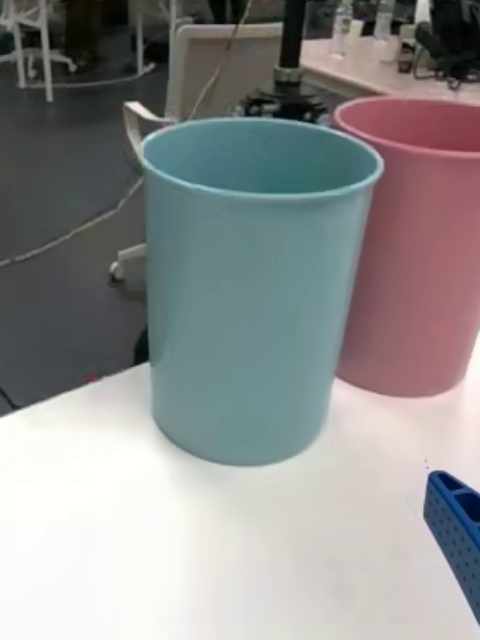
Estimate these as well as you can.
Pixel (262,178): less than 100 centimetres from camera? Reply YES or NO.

YES

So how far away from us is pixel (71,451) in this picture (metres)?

approximately 0.49 metres

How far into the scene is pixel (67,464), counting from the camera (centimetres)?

approximately 48 centimetres

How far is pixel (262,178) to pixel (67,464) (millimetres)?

approximately 272 millimetres

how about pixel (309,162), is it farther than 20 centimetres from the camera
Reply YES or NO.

YES

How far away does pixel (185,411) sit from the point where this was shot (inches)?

approximately 19 inches

